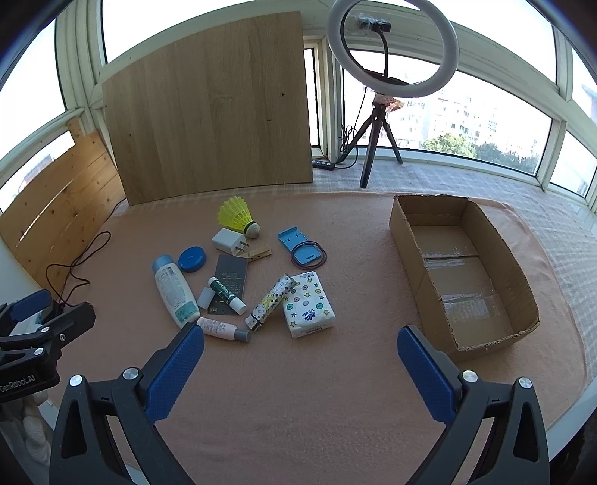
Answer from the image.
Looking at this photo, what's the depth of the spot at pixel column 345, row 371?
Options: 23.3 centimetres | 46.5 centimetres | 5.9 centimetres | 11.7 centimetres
23.3 centimetres
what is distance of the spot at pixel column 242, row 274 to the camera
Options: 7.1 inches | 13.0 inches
13.0 inches
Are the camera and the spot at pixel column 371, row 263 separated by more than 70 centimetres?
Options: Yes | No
No
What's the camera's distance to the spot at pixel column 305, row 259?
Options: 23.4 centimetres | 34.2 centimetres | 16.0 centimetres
34.2 centimetres
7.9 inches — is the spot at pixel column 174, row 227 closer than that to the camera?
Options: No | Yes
No
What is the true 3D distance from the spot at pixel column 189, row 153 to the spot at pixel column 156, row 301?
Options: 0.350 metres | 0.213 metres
0.350 metres
